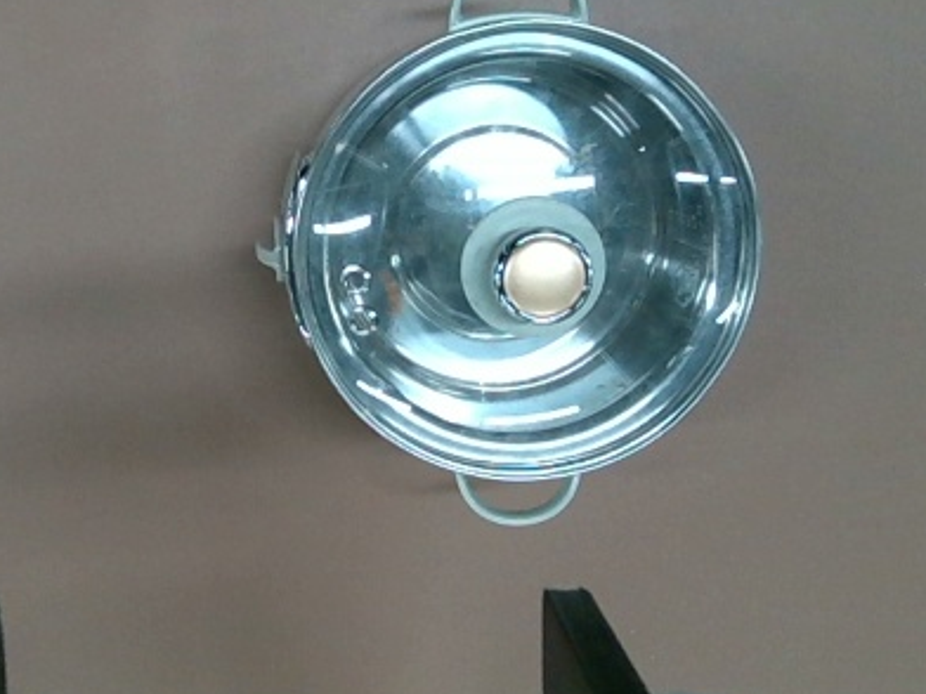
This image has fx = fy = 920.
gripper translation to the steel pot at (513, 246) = 97 mm right, 42 mm up and 269 mm forward
